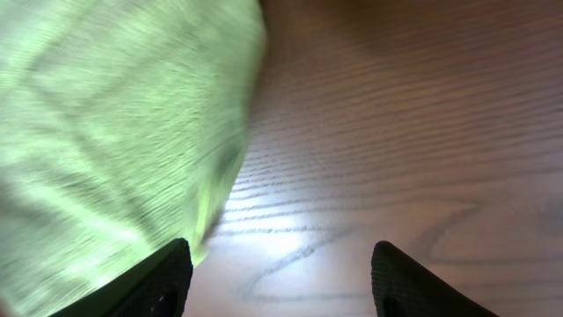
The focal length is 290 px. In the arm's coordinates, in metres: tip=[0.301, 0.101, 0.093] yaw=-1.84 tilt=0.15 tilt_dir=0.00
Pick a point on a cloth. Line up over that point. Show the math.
Cloth: at (115, 123)
Going straight down, the gripper lands at: (285, 165)
Offset right in the image ≈ -0.114 m
Offset up in the image ≈ 0.029 m
Image right, in the arm's axes = (cos(yaw), sin(yaw)) = (cos(-1.84), sin(-1.84)) = (-0.266, -0.964)
Image up, in the arm's axes = (-sin(yaw), cos(yaw)) = (0.964, -0.266)
Move = offset right · image right + offset up · image up = -0.114 · (-0.266, -0.964) + 0.029 · (0.964, -0.266) = (0.058, 0.102) m
Target = tip + move = (0.301, 0.101) + (0.058, 0.102) = (0.359, 0.203) m
Distance to move = √(0.058² + 0.102²) = 0.117 m
Already lined up (within 0.02 m)? 0.117 ≥ 0.02, so no
